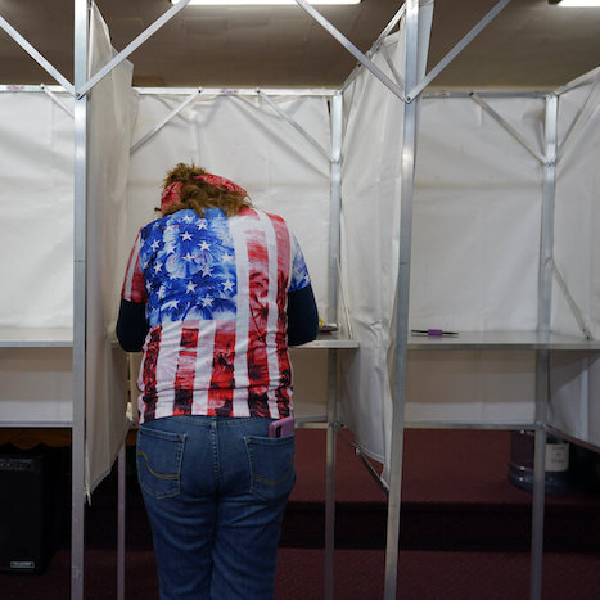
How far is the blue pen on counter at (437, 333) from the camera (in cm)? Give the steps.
Endpoints: (410, 332), (458, 333)
Actual size ≈ 16.9 cm
Apparent size = √((458 − 410)² + (333 − 332)²) = 48 px
Focal length ≈ 610 px
Distance from the camera = focal length × actual size / apparent size = 610 × 16.9 / 48 = 214.8 cm
